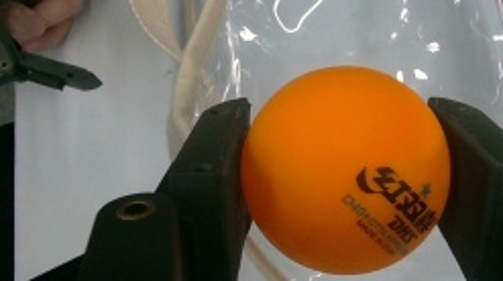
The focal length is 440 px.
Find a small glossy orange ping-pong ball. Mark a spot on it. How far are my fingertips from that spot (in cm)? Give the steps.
Where the fingertips would meet: pixel (341, 170), depth: about 11.2 cm
Small glossy orange ping-pong ball: pixel (347, 159), depth: about 8.3 cm
Ahead = object depth - fingertip depth = 8.3 - 11.2 = -2.9 cm
Right of the fingertips: about -0.1 cm
Down from the fingertips: about -0.4 cm
Distance = sqrt(ahead^2 + right^2 + down^2) = sqrt((-2.9)^2 + (-0.1)^2 + (-0.4)^2) = 2.9 cm
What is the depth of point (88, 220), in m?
0.334
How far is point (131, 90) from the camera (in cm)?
34.8
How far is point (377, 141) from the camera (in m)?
0.084
